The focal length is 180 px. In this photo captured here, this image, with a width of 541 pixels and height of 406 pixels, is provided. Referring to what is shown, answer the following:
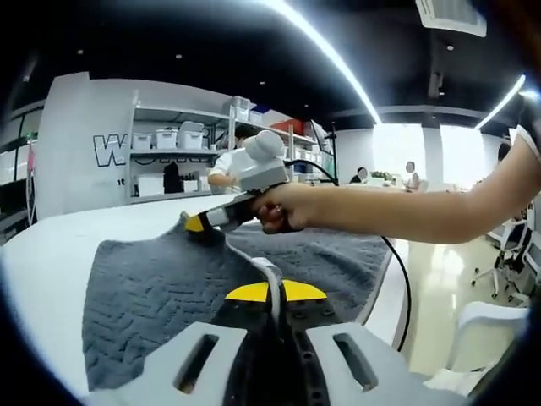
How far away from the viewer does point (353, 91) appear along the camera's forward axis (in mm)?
3225

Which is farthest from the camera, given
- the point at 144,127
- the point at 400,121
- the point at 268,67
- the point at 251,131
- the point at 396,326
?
the point at 400,121

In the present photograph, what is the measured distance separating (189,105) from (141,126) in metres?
0.96

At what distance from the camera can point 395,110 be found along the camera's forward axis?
372.4cm

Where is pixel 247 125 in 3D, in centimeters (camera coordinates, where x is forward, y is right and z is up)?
(287.3, -45.9, 133.2)

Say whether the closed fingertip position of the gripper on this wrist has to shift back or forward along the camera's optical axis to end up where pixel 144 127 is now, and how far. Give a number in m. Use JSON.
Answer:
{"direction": "forward", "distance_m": 1.842}

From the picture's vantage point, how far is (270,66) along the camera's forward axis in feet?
7.92

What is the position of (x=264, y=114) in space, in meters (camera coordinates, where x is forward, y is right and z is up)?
(3.975, -0.235, 2.136)

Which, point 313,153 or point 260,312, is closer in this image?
point 260,312

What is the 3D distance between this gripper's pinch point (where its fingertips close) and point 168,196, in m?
2.32

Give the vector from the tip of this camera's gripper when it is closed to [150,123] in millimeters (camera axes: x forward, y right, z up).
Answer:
(1903, -1835, 1232)

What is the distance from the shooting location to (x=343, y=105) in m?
3.92

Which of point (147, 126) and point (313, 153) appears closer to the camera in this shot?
point (147, 126)

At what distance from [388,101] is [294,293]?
5.20 m

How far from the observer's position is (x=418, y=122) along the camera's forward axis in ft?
11.65

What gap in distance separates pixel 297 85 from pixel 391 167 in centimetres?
344.5

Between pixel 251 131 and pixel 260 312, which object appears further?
pixel 251 131

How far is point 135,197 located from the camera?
5.663 ft

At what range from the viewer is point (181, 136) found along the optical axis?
1998 mm

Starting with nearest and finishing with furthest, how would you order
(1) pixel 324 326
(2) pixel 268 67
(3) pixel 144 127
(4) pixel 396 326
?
(1) pixel 324 326, (4) pixel 396 326, (3) pixel 144 127, (2) pixel 268 67

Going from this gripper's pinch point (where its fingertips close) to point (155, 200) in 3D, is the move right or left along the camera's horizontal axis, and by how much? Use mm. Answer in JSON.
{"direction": "left", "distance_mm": 1480}

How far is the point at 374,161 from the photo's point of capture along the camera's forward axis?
4.62m

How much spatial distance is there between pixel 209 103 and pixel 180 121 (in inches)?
31.69

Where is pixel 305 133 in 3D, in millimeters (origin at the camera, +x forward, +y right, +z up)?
(4761, 895, 1971)

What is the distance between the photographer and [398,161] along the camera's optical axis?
13.632 feet

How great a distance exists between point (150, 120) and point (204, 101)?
3.706 feet

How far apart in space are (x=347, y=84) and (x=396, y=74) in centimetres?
114.8
